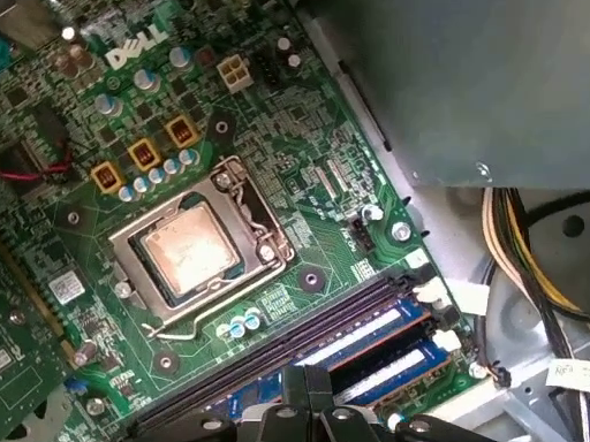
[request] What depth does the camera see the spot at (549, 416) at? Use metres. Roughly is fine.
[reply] around 0.21 metres
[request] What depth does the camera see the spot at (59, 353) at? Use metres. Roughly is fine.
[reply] around 0.18 metres
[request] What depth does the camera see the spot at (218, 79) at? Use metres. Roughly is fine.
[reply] around 0.19 metres
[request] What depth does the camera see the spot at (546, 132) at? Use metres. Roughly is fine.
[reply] around 0.10 metres
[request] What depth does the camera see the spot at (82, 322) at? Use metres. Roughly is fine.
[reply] around 0.20 metres
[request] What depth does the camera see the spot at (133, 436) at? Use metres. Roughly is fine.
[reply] around 0.19 metres
